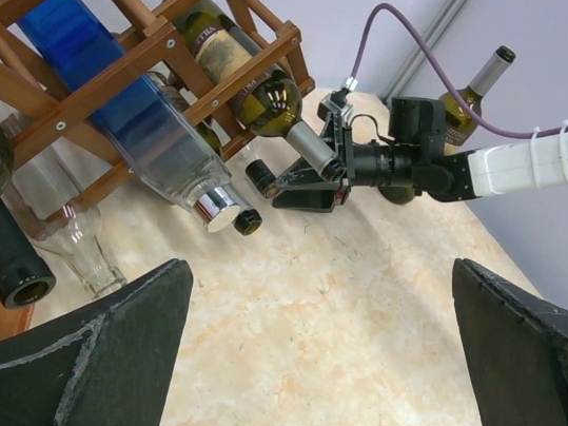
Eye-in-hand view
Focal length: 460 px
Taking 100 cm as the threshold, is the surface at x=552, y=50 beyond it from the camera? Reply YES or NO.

NO

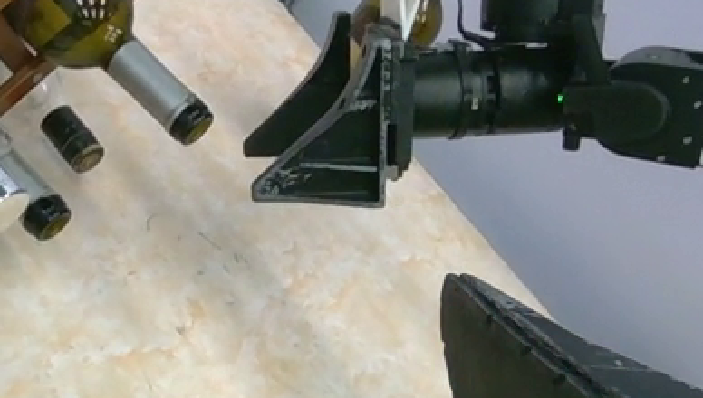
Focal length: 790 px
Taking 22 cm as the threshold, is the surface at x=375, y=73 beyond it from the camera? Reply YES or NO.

YES

